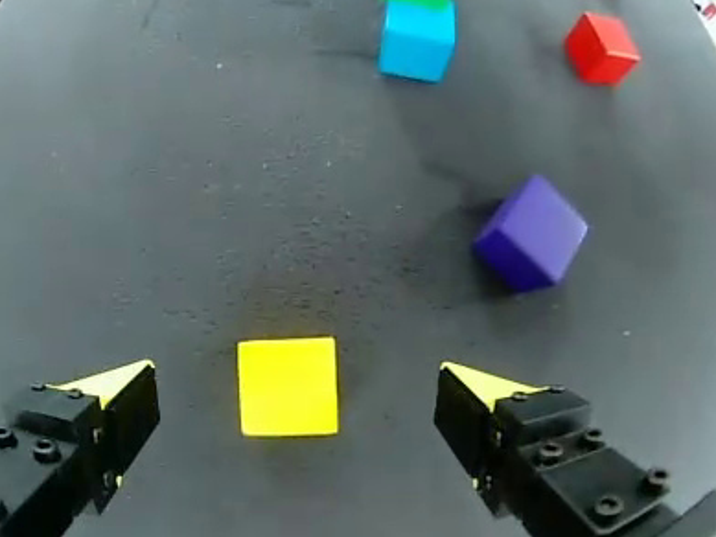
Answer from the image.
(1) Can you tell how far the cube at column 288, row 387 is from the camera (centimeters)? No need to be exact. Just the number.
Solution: 11
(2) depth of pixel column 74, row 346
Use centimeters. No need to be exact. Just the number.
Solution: 13
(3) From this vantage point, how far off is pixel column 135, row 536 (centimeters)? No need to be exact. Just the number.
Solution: 12
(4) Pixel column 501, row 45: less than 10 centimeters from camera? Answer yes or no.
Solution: No.
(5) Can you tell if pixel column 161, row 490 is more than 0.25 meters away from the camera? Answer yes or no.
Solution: No.
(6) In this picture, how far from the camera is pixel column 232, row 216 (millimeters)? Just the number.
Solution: 150
